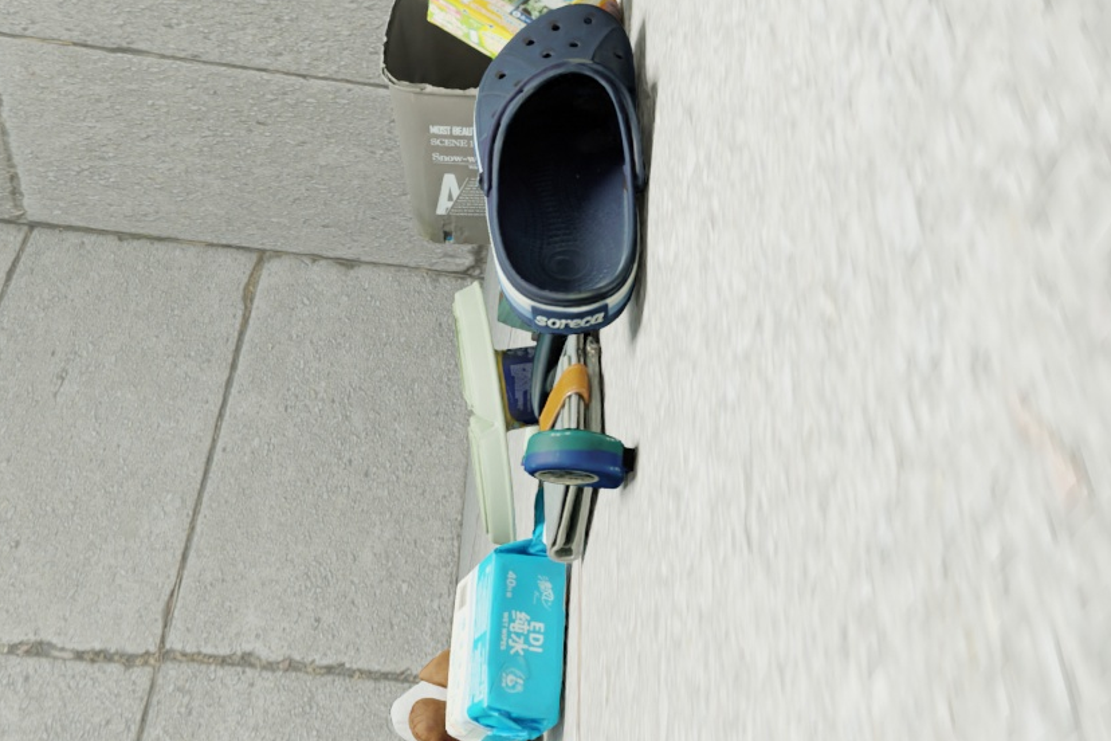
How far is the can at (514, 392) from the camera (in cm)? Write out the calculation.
Opposite edges: (515, 348), (525, 426)
Actual size ≈ 6.9 cm
Size in the image = √((525 − 515)² + (426 − 348)²) = 79 px
Focal length ≈ 1230 px
Distance = focal length × actual size ÷ size in the image = 1230 × 6.9 ÷ 79 = 107.4 cm
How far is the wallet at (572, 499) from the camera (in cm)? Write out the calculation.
Opposite edges: (580, 335), (568, 565)
Actual size ≈ 15.3 cm
Size in the image = √((580 − 568)² + (565 − 335)²) = 230 px
Distance = focal length × actual size ÷ size in the image = 1230 × 15.3 ÷ 230 = 81.8 cm
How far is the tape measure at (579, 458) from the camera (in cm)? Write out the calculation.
Opposite edges: (524, 450), (635, 464)
Actual size ≈ 5.9 cm
Size in the image = √((635 − 524)² + (464 − 450)²) = 112 px
Distance = focal length × actual size ÷ size in the image = 1230 × 5.9 ÷ 112 = 64.8 cm
